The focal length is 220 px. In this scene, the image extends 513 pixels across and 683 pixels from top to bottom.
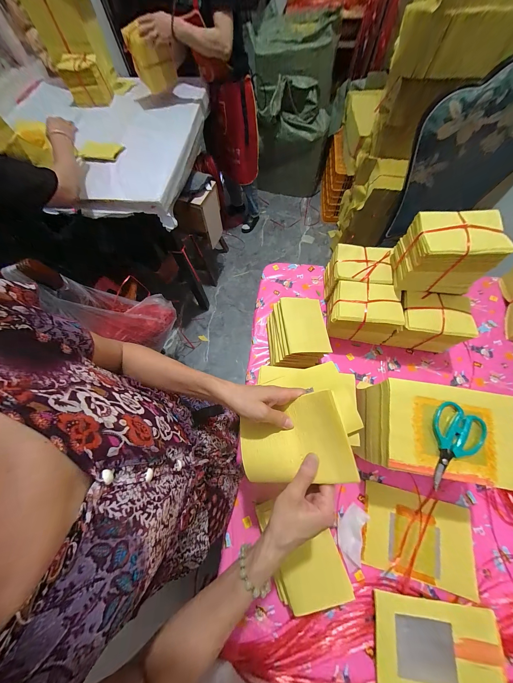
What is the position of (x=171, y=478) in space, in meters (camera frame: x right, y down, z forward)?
(-0.105, 0.170, 0.273)

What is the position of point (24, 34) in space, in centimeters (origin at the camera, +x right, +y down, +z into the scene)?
(-141.3, -187.5, 134.9)

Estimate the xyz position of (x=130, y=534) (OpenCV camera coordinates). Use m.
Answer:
(-0.112, 0.172, 0.197)

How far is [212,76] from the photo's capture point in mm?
1087

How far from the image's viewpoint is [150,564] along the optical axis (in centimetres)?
20.9

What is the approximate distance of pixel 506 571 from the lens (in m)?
0.466

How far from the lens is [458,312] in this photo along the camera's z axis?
0.543 m

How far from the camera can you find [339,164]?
1462mm

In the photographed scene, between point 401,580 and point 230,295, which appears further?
point 230,295

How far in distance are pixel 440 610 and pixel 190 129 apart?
1.828 m

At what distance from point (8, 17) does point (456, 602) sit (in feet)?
10.568

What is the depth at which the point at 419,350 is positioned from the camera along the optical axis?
0.650m

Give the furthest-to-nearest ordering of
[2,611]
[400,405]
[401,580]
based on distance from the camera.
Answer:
1. [401,580]
2. [400,405]
3. [2,611]

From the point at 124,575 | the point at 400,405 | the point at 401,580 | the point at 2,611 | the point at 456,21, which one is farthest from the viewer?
the point at 456,21

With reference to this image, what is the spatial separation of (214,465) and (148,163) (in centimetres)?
150.8

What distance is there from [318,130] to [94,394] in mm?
2065

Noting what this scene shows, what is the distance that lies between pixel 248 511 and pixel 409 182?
135.5 cm

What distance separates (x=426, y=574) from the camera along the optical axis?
1.543 feet

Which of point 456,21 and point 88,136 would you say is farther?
point 88,136

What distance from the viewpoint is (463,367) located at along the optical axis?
24.93 inches

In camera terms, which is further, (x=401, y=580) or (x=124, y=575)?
(x=401, y=580)

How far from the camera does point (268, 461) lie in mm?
334

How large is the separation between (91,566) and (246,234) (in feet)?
6.531
